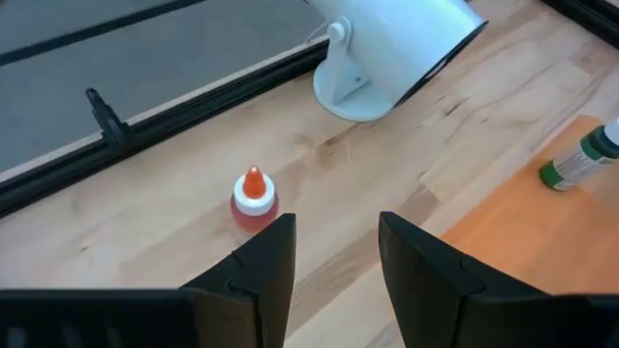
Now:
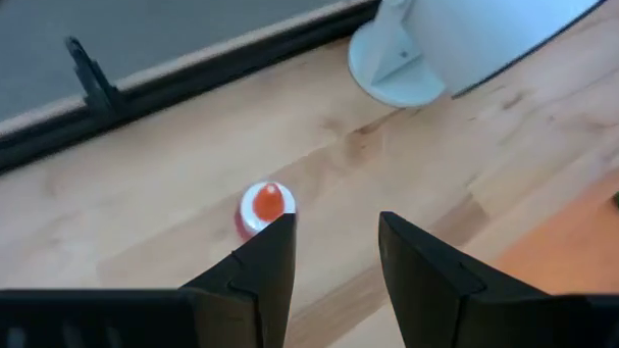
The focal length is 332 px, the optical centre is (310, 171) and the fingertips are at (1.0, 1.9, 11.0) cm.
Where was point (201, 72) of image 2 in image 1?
[194, 107]
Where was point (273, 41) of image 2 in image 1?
[251, 79]
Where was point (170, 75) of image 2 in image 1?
[169, 110]
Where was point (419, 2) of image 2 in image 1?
[356, 37]
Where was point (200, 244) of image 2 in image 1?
[202, 242]
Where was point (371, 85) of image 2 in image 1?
[333, 105]
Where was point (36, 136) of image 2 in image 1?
[65, 165]
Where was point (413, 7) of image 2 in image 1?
[352, 41]
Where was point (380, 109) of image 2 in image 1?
[343, 124]
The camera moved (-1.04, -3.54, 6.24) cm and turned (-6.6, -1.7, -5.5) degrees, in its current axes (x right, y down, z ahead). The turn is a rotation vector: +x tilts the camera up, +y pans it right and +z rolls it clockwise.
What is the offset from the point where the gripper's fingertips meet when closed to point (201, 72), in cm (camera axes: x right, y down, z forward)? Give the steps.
Same point in image 1: (194, 107)
Lens distortion: small
With the camera's turn undone = (194, 107) rotated by (6.6, 1.7, 5.5) degrees = (210, 56)
Parallax in y = 56 − 72 = -16 px
Pixels from centre = 56 − 171 = -115 px
Depth = (focal length × move down − pixels from centre × move ahead) / parallax = (332 × (-3.54) − (-115) × 6.24) / (-16) = (-1175.28 − (-717.6)) / (-16) = -457.68 / (-16) = 28.6 cm
Right of the camera = (x − centre x) × depth / focal length = (201 − 310) × 28.6 / 332 = -9.4 cm
Down from the camera = (y − centre y) × depth / focal length = (72 − 171) × 28.6 / 332 = -8.5 cm
From the fingertips = (right, down, depth) − fingertips = (-9.4, -8.5, 28.6) − (1.0, 1.9, 11.0) = (-10.4, -10.4, 17.6) cm
Between the fingers? no
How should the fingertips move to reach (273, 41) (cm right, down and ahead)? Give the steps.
Same point in image 1: (251, 79)
Lens distortion: small
With the camera's turn undone = (251, 79) rotated by (6.6, 1.7, 5.5) degrees = (270, 32)
Parallax in y = 32 − 41 = -9 px, too small to triangulate
Estimated depth ≈ 31.4 cm
Right of the camera = (x − centre x) × depth / focal length = (273 − 310) × 31.4 / 332 = -3.5 cm
Down from the camera = (y − centre y) × depth / focal length = (41 − 171) × 31.4 / 332 = -12.3 cm
From the fingertips = (right, down, depth) − fingertips = (-3.5, -12.3, 31.4) − (1.0, 1.9, 11.0) = (-4.5, -14.2, 20.4) cm
Between the fingers? no
